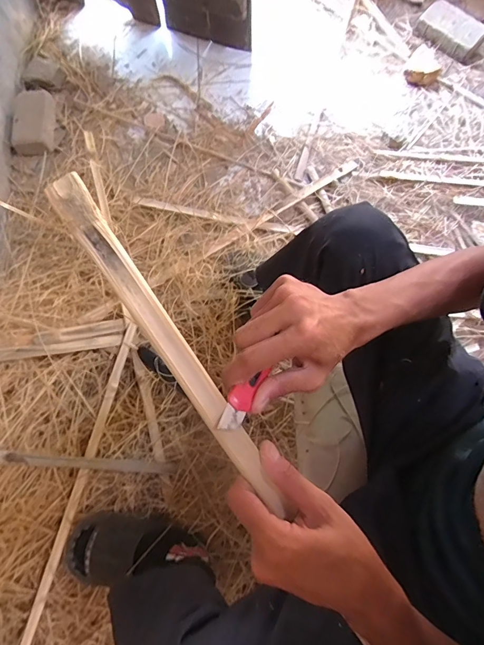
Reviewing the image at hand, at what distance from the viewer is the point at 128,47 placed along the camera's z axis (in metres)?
1.289

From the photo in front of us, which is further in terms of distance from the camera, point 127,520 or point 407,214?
point 407,214

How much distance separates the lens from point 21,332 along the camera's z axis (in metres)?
0.812

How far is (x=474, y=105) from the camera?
1.143m

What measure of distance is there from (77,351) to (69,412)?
0.132 m

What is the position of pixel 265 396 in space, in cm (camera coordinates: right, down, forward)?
(1.9, 6.0, 30.2)

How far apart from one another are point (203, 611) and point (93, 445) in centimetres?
46.2

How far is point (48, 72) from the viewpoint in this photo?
123.2 centimetres

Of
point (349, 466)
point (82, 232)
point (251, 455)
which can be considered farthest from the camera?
point (349, 466)

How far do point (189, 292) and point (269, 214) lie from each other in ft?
1.115

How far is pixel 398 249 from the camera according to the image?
0.478 metres

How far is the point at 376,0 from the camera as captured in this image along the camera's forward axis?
126.8 centimetres

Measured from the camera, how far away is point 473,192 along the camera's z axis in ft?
3.434

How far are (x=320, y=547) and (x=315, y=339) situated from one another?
0.153 m

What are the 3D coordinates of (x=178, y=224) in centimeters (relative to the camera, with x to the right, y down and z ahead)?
(-17.9, -27.7, 105.0)

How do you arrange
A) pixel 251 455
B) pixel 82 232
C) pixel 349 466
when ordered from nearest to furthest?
pixel 82 232 → pixel 251 455 → pixel 349 466

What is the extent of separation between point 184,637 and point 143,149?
120.5cm

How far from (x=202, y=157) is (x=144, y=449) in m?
0.863

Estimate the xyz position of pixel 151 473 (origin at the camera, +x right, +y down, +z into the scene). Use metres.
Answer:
(-0.198, 0.328, 0.810)

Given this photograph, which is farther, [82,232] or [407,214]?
[407,214]

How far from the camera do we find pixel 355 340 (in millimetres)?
351

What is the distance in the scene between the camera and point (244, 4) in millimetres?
1095

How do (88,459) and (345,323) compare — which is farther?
(88,459)
